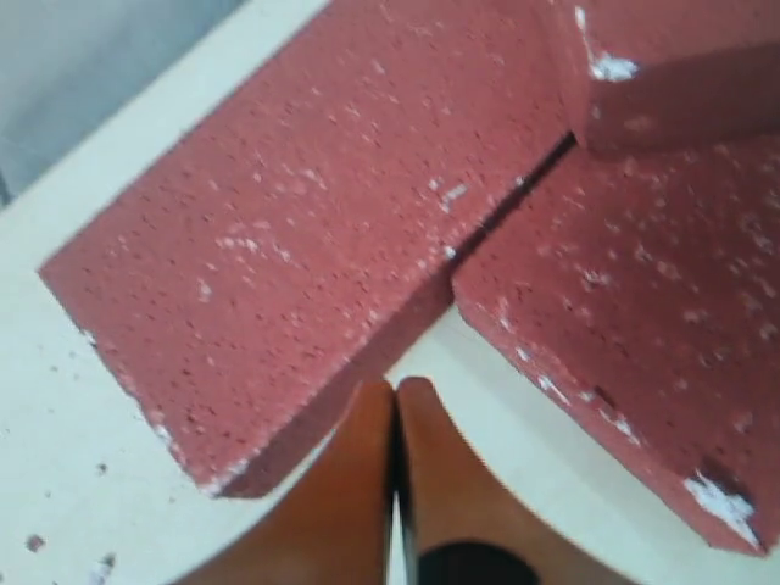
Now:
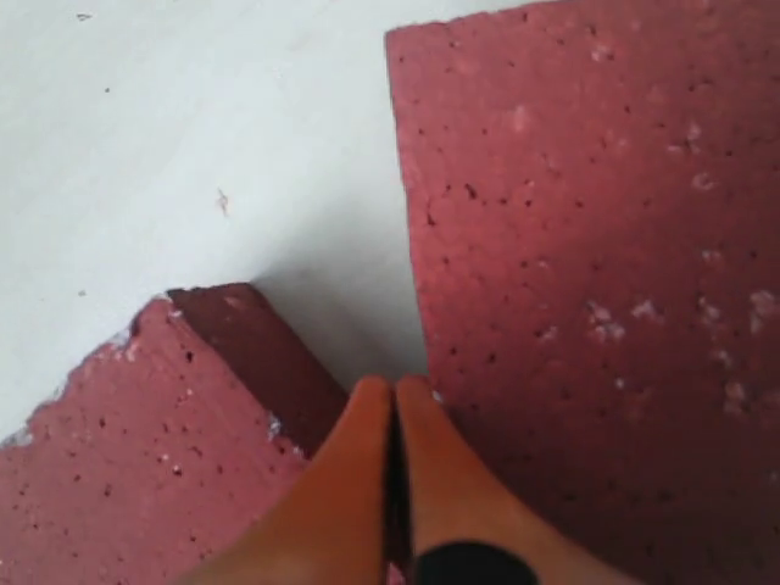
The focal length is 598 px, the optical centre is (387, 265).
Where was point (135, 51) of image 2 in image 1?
out of view
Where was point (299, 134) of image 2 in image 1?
out of view
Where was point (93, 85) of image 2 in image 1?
out of view
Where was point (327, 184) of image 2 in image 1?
out of view
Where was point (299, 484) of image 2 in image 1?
on the gripper
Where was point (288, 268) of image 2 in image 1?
out of view
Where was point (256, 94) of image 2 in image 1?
out of view
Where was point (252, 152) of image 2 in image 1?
out of view
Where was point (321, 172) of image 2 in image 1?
out of view
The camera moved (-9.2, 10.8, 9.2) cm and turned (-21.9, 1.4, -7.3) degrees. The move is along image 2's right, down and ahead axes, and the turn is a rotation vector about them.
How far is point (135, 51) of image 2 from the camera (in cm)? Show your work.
Same point in image 1: out of view, so can't triangulate
Estimated depth ≈ 17.8 cm
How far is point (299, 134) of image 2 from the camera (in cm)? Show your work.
Same point in image 1: out of view, so can't triangulate
Estimated depth ≈ 17.2 cm
